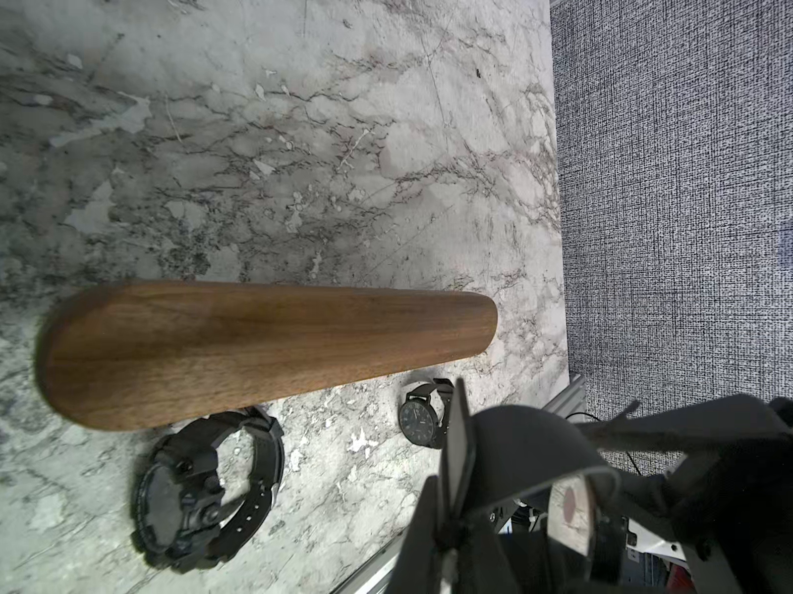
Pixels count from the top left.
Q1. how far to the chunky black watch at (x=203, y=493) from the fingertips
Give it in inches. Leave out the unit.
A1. 5.0

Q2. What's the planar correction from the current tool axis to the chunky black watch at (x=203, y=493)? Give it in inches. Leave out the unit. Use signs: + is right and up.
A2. -4.3, -2.1

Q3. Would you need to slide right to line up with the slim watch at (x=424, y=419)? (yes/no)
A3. No

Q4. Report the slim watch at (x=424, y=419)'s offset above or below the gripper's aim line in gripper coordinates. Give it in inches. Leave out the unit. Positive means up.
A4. -5.1

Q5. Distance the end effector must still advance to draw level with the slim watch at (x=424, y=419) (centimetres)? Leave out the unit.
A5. 15.5

